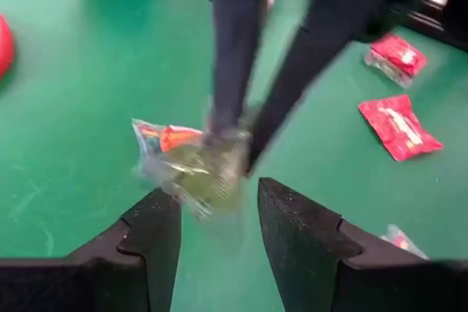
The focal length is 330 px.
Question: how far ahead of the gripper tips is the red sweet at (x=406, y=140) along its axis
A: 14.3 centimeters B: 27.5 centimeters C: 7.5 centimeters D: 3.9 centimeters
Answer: B: 27.5 centimeters

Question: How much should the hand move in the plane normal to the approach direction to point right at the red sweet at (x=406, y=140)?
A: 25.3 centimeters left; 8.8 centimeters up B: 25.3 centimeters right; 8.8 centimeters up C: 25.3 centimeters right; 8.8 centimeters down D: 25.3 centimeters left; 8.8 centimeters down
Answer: C: 25.3 centimeters right; 8.8 centimeters down

